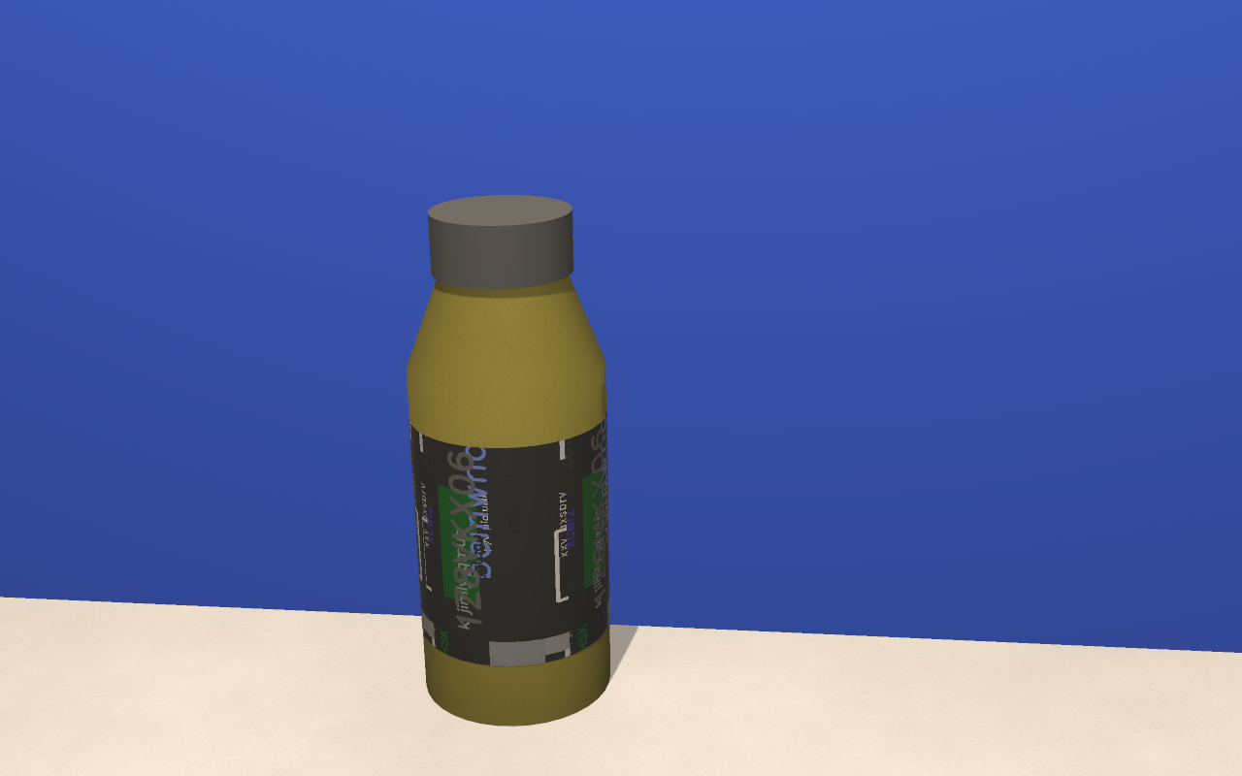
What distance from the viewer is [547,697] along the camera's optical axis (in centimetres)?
31.4

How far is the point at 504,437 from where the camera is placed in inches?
11.49

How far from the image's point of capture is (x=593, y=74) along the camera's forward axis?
571 mm

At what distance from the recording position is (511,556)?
30.1 cm

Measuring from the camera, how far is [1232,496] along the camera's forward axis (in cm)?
60.0

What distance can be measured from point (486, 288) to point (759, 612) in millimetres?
385

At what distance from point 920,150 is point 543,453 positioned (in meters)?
0.32

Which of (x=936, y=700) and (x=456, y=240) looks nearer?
(x=456, y=240)

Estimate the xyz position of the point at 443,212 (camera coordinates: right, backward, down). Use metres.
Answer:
(-0.036, -0.295, -0.036)

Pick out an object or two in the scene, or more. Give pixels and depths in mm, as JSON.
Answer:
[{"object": "bottle", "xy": [509, 468], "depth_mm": 294}]

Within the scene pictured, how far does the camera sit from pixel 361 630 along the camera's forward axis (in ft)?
1.17

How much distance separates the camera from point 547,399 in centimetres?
29.2

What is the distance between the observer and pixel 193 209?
1.997 feet

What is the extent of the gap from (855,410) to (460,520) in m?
0.33

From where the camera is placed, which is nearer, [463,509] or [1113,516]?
[463,509]

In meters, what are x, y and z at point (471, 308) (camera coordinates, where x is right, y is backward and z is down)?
(-0.030, -0.290, -0.016)

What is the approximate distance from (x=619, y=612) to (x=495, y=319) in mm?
380

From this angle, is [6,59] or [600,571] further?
[6,59]
